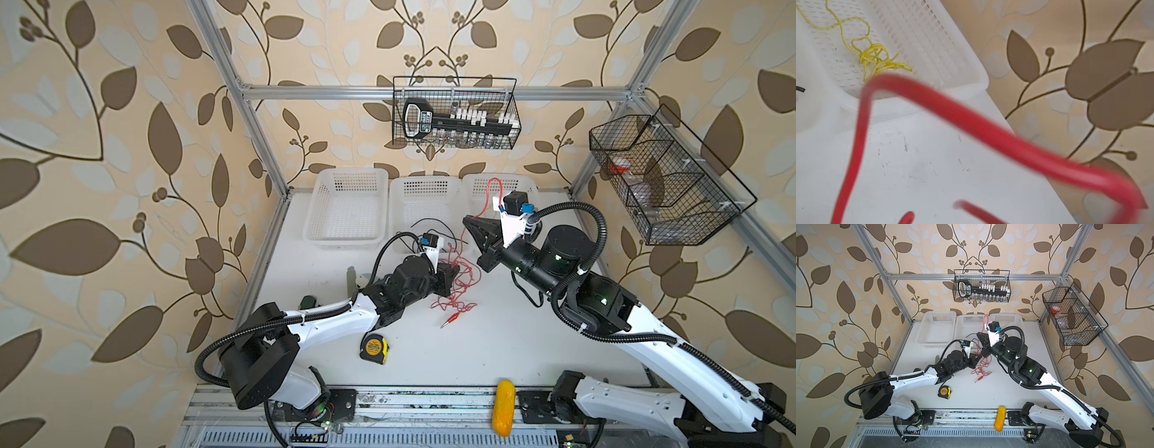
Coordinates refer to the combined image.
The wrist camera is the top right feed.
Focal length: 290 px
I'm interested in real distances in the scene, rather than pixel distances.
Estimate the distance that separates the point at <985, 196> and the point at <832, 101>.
About 29.5 centimetres.
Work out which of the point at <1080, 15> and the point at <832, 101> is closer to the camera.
The point at <832, 101>.
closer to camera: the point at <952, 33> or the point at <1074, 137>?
The point at <952, 33>.
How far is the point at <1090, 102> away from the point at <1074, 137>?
About 7.0 centimetres.
